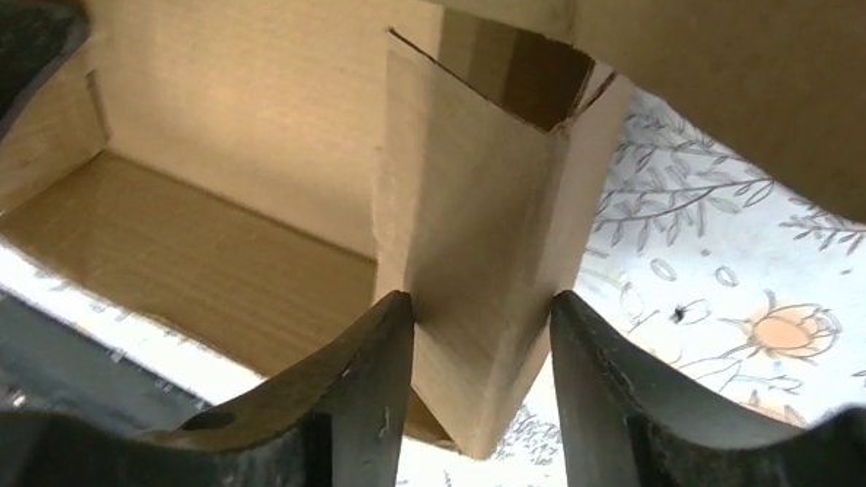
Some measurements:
[request] which way to nudge the arm for the floral-patterned table cover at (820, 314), left or right
a. left b. right
[reply] b.
[request] gap between jaw tips and the box at (197, 155)?
a. 20.5 cm b. 63.1 cm c. 36.0 cm d. 11.7 cm
[reply] d.
[request] What's the distance to the floral-patterned table cover from the camera position?
a. 59.8 cm b. 30.3 cm c. 15.4 cm
[reply] c.
